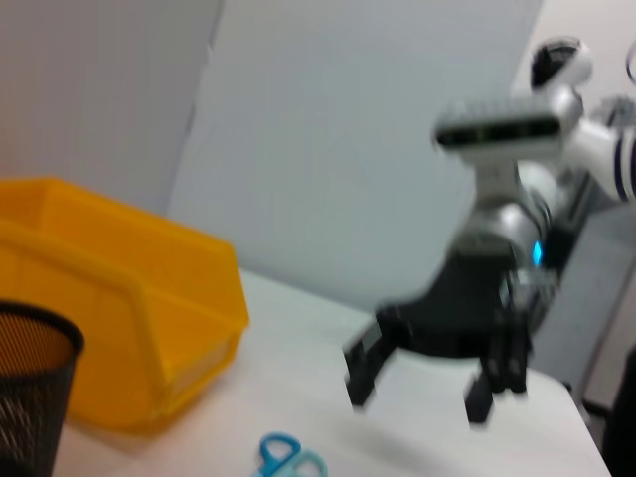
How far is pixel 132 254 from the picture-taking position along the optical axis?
1.718ft

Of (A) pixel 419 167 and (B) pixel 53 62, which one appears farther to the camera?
(A) pixel 419 167

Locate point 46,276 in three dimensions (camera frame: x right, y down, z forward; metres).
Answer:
(-0.173, 0.023, 0.399)

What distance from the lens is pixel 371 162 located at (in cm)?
82.1

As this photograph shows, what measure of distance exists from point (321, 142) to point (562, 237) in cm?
138.7

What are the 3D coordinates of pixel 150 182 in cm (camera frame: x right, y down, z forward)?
(-21.3, -7.8, 80.6)

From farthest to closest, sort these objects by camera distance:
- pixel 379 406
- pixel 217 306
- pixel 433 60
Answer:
1. pixel 433 60
2. pixel 379 406
3. pixel 217 306

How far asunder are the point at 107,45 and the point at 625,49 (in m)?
1.991

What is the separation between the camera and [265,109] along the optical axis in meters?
0.834

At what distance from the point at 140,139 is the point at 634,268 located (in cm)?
176.1

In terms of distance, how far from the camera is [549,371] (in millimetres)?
2076

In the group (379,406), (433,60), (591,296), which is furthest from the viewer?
(591,296)

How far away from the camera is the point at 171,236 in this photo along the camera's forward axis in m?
0.512

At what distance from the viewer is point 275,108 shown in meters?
0.831

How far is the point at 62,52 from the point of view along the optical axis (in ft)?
1.789

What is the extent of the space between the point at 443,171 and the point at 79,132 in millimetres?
453

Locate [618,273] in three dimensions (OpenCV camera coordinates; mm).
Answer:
(995, 106, 1976)

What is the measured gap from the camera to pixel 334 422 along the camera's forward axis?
20.43 inches

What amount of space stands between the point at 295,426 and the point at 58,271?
0.224 meters

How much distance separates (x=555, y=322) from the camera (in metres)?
2.035

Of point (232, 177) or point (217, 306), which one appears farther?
point (232, 177)

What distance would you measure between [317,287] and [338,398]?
0.315 metres

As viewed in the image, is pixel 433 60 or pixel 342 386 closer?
pixel 342 386
